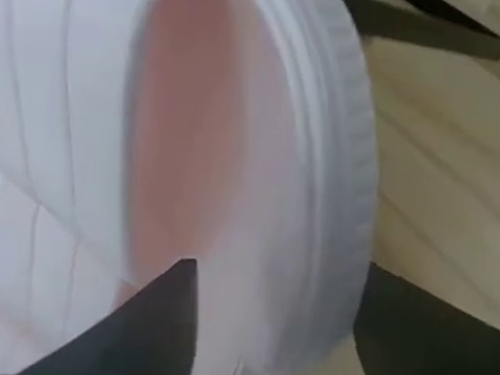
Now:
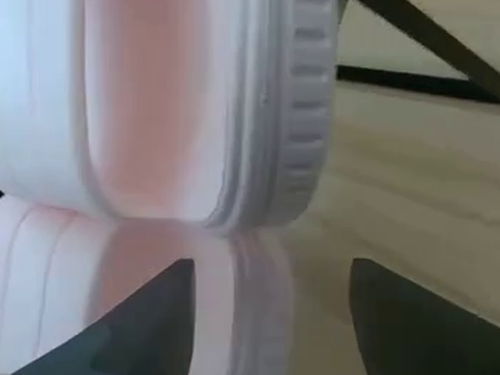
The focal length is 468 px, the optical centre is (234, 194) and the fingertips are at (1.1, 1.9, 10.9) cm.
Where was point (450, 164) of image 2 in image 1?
[427, 102]
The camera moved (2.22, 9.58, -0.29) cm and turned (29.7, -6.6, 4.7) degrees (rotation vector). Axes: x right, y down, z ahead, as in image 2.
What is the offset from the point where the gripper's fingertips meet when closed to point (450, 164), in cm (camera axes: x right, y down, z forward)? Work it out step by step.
Same point in image 1: (427, 102)
Lens distortion: small
Without the rotation = (427, 102) rotated by (-29.7, 6.6, -4.7) degrees = (502, 333)
Disparity in y = 333 - 164 = 169 px
Pixels from centre = 333 - 194 = 139 px
Depth = (focal length · move down - pixels from centre · move ahead) / disparity = (468 · 9.58 - 139 · (-0.29)) / 169 = (4483.44 - (-40.31)) / 169 = 4523.75 / 169 = 26.8 cm
Right of the camera = (x - centre x) · depth / focal length = (450 - 234) · 26.8 / 468 = 12.4 cm
Down from the camera = (y - centre y) · depth / focal length = (164 - 194) · 26.8 / 468 = -1.7 cm
From the fingertips = (right, down, depth) - fingertips = (12.4, -1.7, 26.8) - (1.1, 1.9, 10.9) = (11.3, -3.6, 15.9) cm
Between the fingers? no
